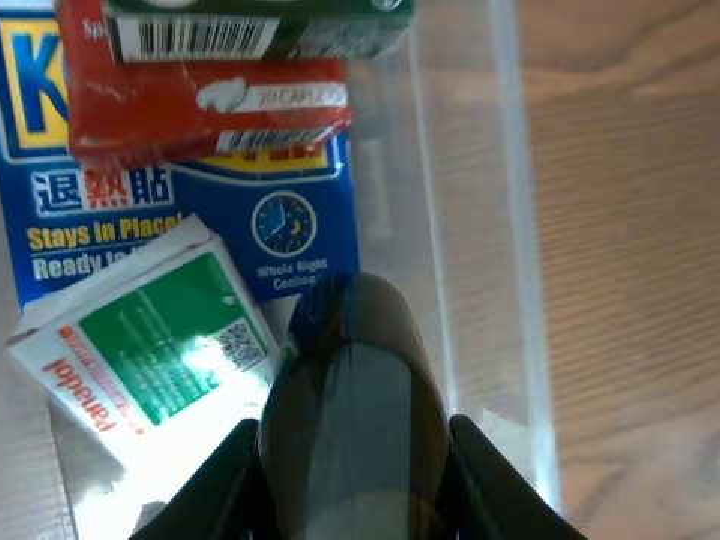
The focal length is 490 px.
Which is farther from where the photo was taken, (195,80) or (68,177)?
(68,177)

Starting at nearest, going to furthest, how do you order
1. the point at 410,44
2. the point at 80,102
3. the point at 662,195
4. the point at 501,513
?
the point at 501,513 < the point at 80,102 < the point at 410,44 < the point at 662,195

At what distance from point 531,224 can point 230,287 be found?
5.97 inches

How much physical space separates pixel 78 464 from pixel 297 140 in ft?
0.442

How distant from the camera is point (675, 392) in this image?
25.7 centimetres

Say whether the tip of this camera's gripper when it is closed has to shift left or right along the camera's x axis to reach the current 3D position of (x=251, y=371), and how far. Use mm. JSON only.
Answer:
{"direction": "left", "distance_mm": 25}

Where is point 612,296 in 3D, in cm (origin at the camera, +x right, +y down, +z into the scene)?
(12.3, 1.3, 24.1)

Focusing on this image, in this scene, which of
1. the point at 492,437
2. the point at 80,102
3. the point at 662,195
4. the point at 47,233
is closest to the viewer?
the point at 80,102

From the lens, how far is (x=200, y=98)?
11.3cm

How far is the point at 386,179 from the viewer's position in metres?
0.200

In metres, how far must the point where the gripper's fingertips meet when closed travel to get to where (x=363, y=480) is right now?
0.025

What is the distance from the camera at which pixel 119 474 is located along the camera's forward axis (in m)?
0.168

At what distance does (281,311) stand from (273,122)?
59 millimetres

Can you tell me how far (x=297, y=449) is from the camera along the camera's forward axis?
7.5 centimetres

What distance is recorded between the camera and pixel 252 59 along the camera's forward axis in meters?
0.112

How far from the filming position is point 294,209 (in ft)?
0.509

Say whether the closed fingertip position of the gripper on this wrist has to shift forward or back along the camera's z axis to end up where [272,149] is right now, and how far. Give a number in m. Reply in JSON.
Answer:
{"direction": "forward", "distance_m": 0.053}

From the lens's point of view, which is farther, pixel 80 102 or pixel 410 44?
pixel 410 44

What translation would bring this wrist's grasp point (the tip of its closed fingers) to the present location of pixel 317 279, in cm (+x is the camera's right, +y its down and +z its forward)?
(-0.9, -3.1, 6.1)

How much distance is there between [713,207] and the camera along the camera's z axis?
260 mm

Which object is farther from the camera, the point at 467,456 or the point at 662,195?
the point at 662,195

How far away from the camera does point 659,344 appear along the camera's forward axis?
25.2cm

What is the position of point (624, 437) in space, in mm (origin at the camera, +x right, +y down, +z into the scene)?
(133, 84, 247)

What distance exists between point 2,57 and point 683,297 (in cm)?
30.2

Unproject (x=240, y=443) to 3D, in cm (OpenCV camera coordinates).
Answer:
(-2.0, 2.9, 8.0)

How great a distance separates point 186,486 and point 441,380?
0.522 ft

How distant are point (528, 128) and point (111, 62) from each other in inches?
6.94
